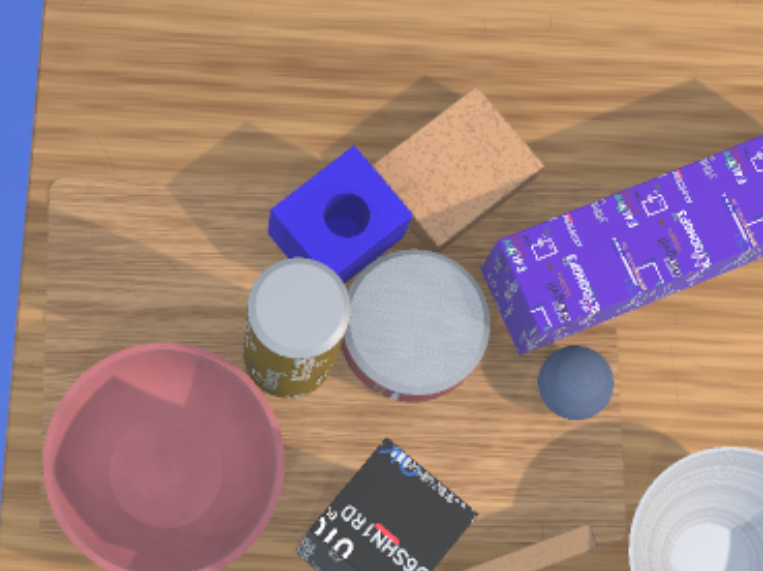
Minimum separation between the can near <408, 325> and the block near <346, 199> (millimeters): 4 mm
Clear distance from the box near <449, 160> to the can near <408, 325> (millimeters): 5 mm
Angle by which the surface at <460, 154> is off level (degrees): 0 degrees
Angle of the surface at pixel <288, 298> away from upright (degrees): 90 degrees
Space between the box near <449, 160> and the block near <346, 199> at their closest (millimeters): 7 mm
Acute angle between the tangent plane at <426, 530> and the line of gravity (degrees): 90 degrees
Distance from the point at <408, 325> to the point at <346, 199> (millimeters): 81 mm
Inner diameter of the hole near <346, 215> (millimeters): 26 mm
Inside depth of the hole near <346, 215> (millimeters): 50 mm
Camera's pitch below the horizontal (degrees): 76 degrees
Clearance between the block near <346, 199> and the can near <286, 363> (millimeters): 12 mm
